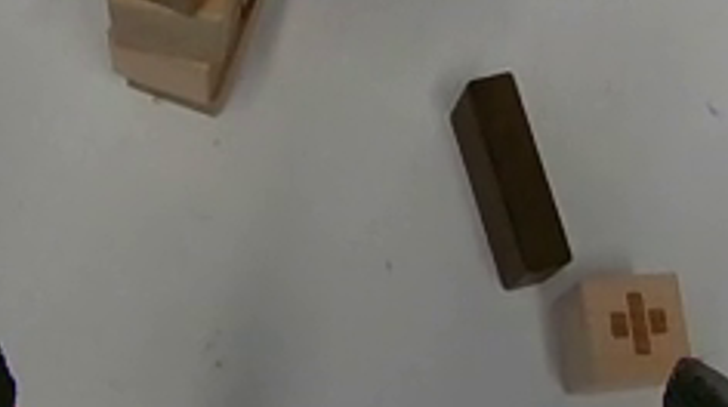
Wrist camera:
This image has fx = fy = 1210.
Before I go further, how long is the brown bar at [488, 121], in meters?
0.063
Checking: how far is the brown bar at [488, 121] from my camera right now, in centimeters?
35.4
